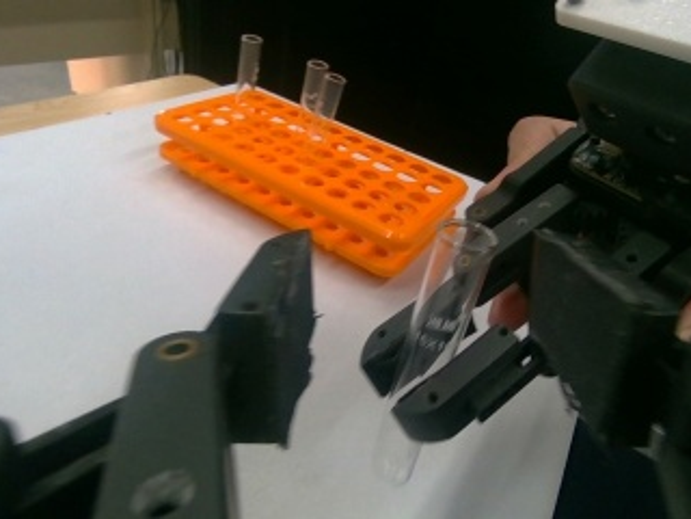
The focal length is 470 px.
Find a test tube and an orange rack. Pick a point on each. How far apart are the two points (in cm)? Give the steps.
Test tube: pixel (465, 241), depth ≈ 11.9 cm
Orange rack: pixel (329, 180), depth ≈ 34.9 cm
Difference across the image ≈ 7.9 cm
Depth difference = 34.9 − 11.9 = 23.0 cm
Straight-line distance = √(difference across the image² + depth difference²) = √(7.9² + 23.0²) = 24.3 cm
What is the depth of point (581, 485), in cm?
23.9
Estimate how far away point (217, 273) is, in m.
0.317
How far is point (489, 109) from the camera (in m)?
1.008
